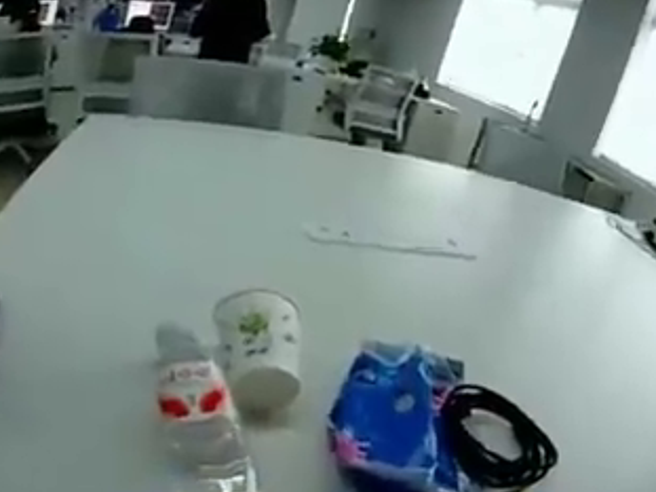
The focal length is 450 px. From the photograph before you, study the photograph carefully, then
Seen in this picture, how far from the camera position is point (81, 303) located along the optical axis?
381mm

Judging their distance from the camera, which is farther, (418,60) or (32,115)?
(418,60)

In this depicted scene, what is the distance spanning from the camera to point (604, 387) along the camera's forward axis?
0.461m

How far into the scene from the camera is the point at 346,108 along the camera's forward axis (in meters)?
3.448

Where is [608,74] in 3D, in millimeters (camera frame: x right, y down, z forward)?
(1929, -1300, 2550)

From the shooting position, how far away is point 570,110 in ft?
9.464

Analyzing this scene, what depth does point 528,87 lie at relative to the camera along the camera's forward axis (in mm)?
3398

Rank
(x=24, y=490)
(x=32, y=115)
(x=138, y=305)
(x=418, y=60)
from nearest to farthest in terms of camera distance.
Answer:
(x=24, y=490) < (x=138, y=305) < (x=32, y=115) < (x=418, y=60)

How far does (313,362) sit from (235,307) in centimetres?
9.4

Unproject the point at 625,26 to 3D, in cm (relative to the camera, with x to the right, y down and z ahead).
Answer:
(202.1, -166.1, 236.4)

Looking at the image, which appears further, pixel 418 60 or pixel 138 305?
pixel 418 60

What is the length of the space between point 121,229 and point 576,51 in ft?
11.352

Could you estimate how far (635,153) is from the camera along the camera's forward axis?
2403mm

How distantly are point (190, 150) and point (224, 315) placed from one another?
1.951 ft

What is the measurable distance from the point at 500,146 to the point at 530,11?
2.668 m

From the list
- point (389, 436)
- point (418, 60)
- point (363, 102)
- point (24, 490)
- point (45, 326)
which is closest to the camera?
point (24, 490)

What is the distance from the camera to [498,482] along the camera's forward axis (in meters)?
0.288

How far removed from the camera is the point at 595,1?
101.79 inches

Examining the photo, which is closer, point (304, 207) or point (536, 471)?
point (536, 471)

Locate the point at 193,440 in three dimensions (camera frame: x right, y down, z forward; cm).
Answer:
(-8.5, 11.6, 24.6)

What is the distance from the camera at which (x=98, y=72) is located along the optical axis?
7.696 feet

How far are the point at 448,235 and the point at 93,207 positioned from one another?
1.893ft

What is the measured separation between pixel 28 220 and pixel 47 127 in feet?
8.857
